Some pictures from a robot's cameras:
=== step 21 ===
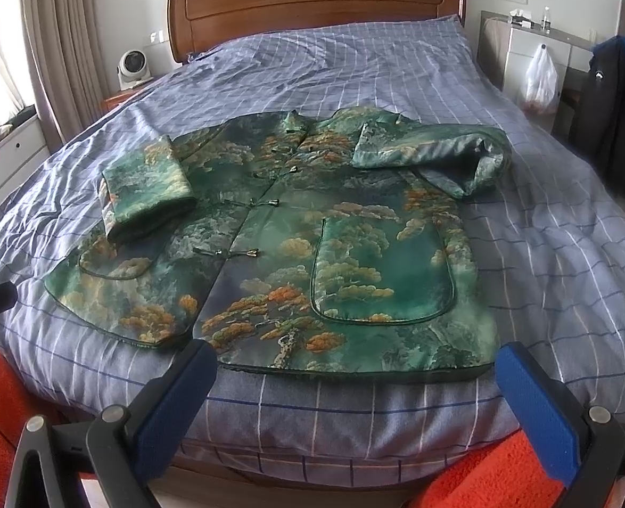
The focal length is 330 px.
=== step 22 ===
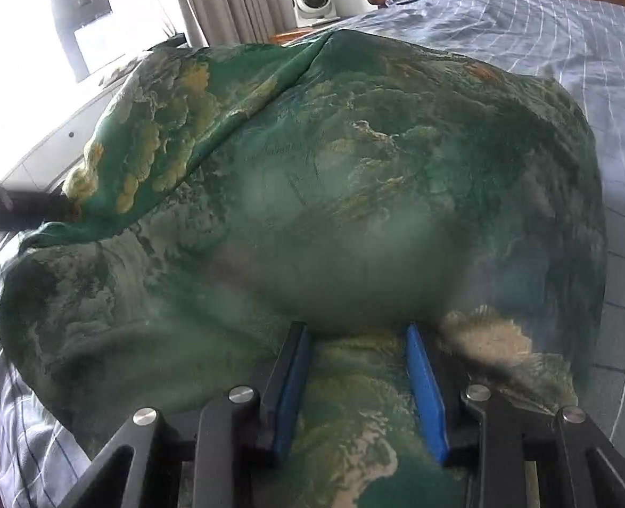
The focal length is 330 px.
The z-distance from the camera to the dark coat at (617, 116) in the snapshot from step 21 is 998 mm.
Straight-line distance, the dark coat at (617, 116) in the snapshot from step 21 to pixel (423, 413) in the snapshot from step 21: 1818 mm.
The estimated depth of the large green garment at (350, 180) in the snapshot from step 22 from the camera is 117 mm.
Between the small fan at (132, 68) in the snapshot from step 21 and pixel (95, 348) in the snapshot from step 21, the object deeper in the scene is the small fan at (132, 68) in the snapshot from step 21.
